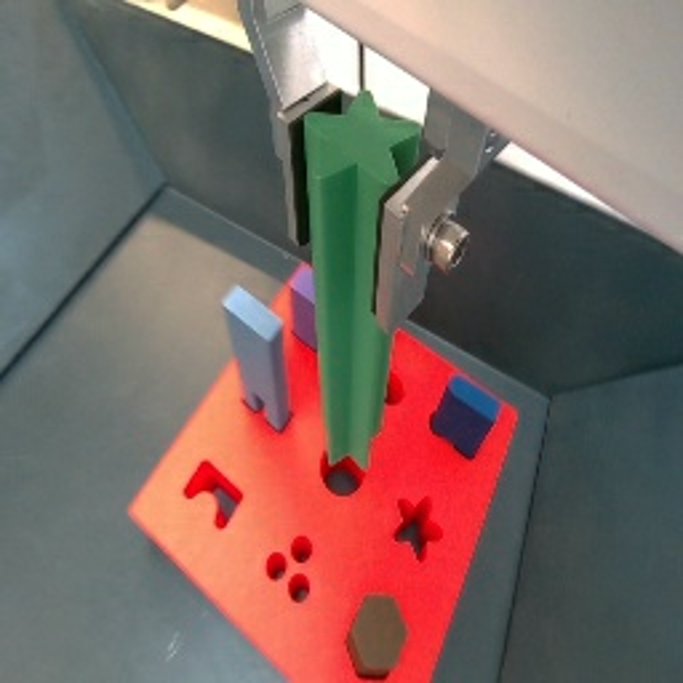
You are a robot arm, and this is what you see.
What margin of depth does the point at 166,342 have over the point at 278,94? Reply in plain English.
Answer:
Looks like 307 mm.
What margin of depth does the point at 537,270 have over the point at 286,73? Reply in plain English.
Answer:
Looks like 235 mm.
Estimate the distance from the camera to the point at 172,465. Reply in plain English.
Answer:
Maybe 329 mm.
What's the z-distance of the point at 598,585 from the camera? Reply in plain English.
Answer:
Roughly 301 mm.
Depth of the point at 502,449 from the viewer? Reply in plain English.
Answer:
About 346 mm from the camera.
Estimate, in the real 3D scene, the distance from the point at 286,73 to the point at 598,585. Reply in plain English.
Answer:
It comes to 335 mm.
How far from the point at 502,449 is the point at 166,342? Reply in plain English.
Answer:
Close to 335 mm.
